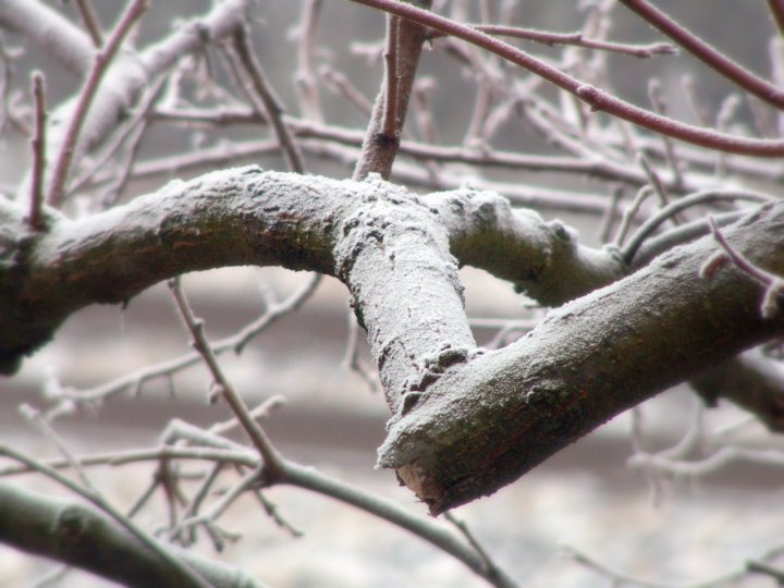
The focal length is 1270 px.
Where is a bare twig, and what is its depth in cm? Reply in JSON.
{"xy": [573, 39], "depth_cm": 79.3}
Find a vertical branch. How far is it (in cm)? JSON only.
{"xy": [225, 387], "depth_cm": 92.8}
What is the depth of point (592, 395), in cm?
64.8
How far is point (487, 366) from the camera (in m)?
0.648
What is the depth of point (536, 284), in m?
0.884
